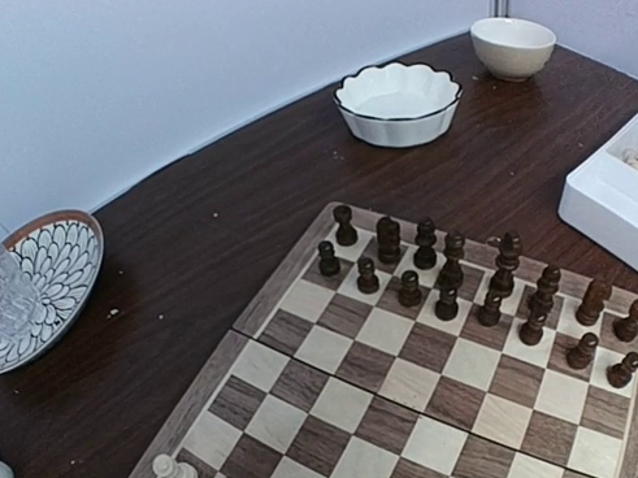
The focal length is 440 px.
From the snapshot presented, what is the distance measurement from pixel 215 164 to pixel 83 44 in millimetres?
211

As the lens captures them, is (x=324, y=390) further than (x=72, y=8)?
No

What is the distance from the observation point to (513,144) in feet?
1.427

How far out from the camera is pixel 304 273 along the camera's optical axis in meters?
0.328

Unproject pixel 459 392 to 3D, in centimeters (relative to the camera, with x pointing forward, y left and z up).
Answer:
(24.0, -8.4, -9.1)

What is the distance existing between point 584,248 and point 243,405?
29.8cm

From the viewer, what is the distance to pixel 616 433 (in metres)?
0.198

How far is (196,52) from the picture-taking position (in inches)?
19.41

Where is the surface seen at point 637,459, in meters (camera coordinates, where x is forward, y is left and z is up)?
(0.183, -0.184, -0.125)

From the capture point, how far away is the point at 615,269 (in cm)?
30.4

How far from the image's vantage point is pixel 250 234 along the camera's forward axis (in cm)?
40.6

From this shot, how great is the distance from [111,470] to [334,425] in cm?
17.5

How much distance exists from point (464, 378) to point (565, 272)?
0.386 feet

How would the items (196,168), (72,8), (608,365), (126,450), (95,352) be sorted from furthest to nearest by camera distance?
(196,168) > (72,8) > (95,352) > (126,450) > (608,365)

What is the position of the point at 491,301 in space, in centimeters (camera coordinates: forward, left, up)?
(25.4, -10.7, -3.8)

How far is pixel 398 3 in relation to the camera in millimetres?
612

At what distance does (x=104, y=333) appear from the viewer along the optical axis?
356mm

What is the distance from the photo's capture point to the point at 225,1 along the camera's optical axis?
47.5 centimetres

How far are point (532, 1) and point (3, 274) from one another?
88.8cm

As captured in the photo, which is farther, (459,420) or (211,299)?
(211,299)

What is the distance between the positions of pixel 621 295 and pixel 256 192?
34.8 centimetres

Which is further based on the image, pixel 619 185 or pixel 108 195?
pixel 108 195

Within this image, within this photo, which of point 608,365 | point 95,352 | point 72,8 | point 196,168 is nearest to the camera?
point 608,365
